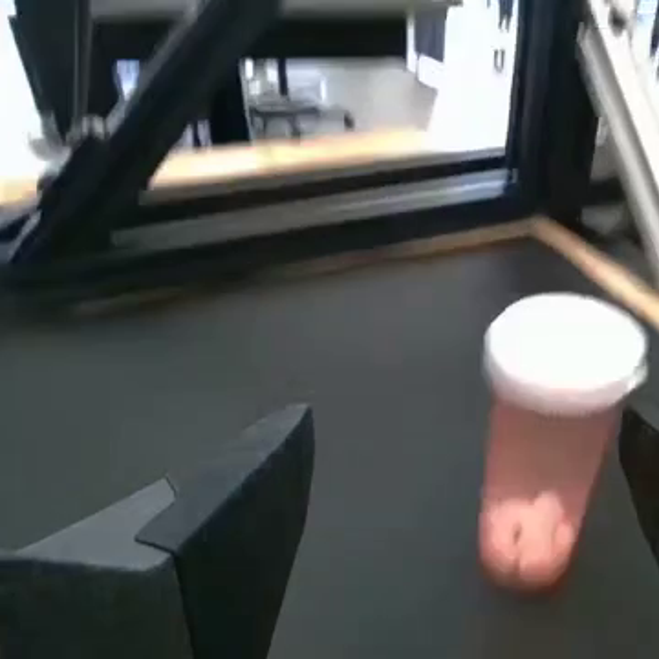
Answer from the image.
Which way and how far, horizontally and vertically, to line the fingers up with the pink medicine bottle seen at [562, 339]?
1.9 centimeters right / 1.7 centimeters up.
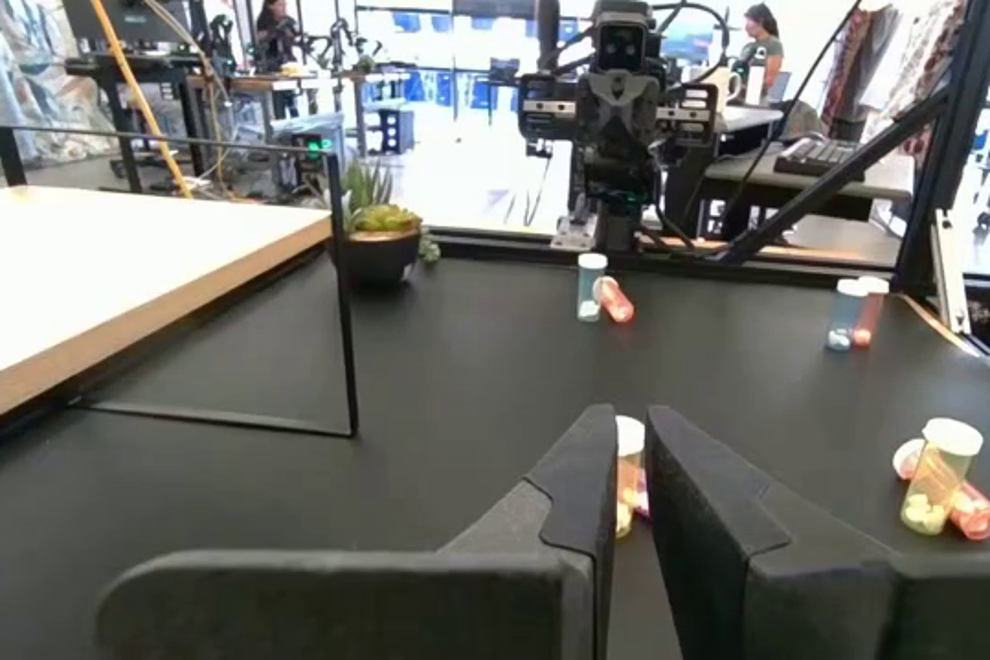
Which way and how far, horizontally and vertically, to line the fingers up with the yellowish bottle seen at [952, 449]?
18.9 centimeters right / 10.6 centimeters down.
